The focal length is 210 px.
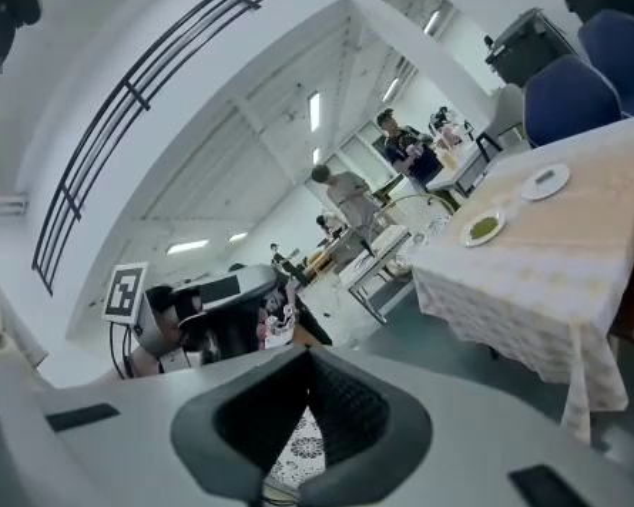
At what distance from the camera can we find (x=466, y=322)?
2.100 ft

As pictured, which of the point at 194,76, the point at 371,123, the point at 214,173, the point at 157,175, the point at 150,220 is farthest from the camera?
the point at 371,123

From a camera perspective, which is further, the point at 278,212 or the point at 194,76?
the point at 278,212

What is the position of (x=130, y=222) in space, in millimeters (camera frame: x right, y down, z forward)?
(-2147, -327, 1990)

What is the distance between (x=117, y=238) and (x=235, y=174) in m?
2.040

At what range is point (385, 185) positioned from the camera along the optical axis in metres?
4.938

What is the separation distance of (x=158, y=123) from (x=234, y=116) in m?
0.911

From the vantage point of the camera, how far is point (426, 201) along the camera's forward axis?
3884 mm

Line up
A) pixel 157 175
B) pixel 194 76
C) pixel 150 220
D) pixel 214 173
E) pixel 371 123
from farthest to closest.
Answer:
pixel 371 123
pixel 214 173
pixel 150 220
pixel 157 175
pixel 194 76

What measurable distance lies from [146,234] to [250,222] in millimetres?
2554

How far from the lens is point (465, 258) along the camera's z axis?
52.5 cm

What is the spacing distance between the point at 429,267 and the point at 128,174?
7.851ft

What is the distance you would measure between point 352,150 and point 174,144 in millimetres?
4157

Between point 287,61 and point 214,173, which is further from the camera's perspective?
point 214,173

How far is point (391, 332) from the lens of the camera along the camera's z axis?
61.75 inches

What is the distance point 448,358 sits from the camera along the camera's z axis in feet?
3.290

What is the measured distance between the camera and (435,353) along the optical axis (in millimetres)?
1090

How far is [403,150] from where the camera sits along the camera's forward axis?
208.4cm

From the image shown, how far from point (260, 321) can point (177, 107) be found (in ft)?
6.983

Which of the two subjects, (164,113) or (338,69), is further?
(338,69)

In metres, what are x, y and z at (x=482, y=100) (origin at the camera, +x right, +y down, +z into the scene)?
(1.476, -1.324, 1.371)

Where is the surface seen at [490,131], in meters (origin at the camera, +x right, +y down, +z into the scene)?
(1.300, -0.881, 1.210)

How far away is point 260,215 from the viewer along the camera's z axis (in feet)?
15.524
